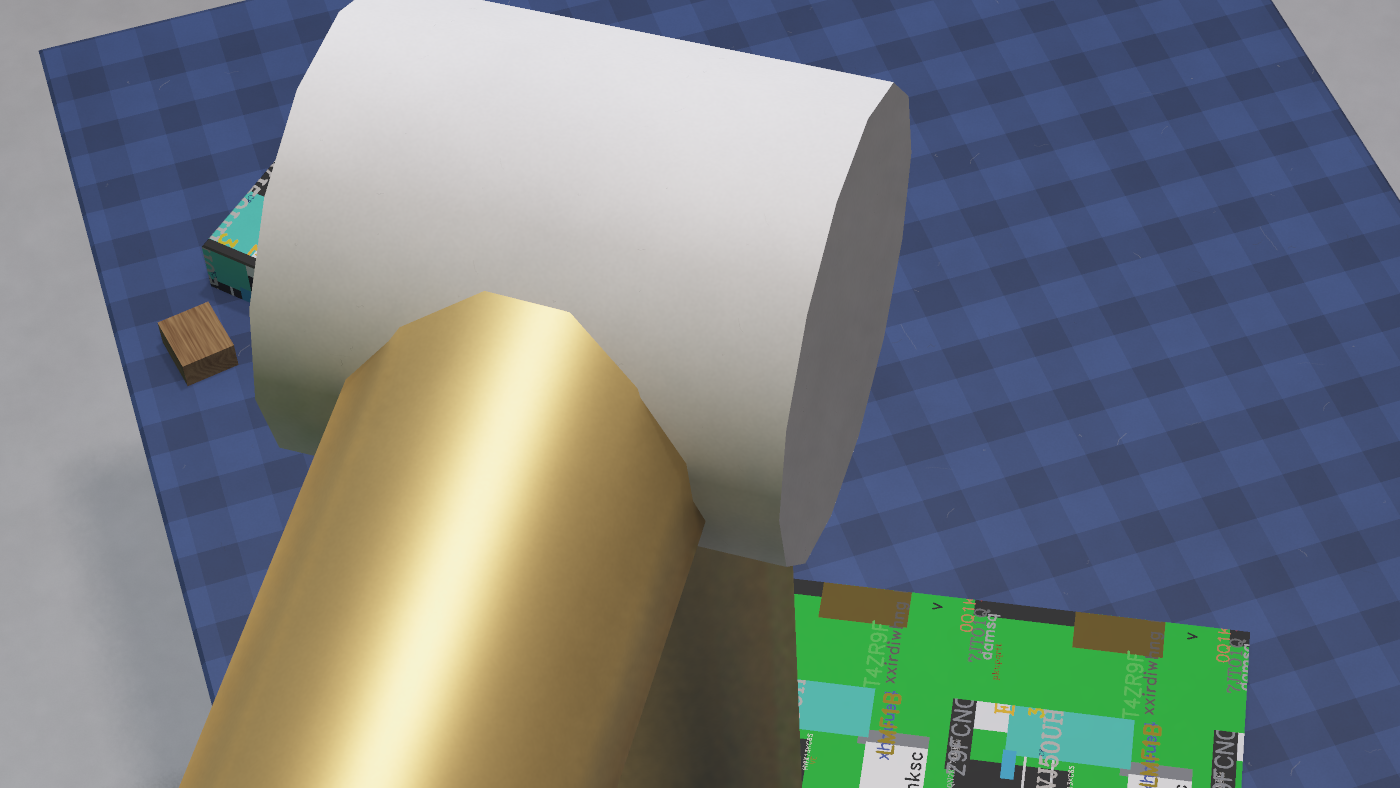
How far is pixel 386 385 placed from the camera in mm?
557

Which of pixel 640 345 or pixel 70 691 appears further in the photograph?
pixel 70 691

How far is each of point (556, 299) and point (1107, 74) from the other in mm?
882

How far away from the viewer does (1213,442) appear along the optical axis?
4.146 ft

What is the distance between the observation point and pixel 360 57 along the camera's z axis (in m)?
0.575

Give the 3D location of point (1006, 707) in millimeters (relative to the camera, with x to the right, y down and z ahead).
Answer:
(120, 123, 1169)

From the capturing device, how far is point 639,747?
0.692m

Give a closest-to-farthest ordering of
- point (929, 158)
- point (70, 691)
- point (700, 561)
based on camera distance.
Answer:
point (700, 561)
point (929, 158)
point (70, 691)

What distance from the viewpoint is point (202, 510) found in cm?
125.6

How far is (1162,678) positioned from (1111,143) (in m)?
0.301

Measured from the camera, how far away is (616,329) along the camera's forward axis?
0.554 metres

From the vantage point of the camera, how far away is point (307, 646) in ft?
1.731

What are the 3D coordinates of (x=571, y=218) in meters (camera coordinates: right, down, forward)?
(-0.024, -0.033, 0.555)

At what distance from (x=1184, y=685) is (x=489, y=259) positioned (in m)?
0.672

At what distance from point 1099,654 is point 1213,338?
0.604ft

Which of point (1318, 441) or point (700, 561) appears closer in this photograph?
point (700, 561)

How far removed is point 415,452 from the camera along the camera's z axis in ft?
1.780
